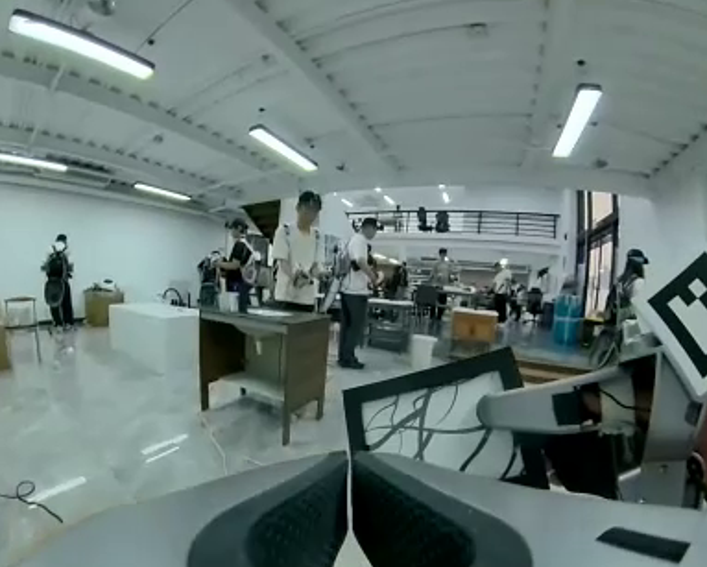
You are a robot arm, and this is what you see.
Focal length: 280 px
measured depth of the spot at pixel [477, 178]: 3.99 m
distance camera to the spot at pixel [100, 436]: 1.16 m
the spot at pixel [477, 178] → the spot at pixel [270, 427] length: 4.24 m
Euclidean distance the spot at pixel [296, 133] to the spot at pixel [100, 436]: 3.77 m
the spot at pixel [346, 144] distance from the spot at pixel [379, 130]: 0.59 m
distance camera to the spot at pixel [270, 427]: 1.64 m
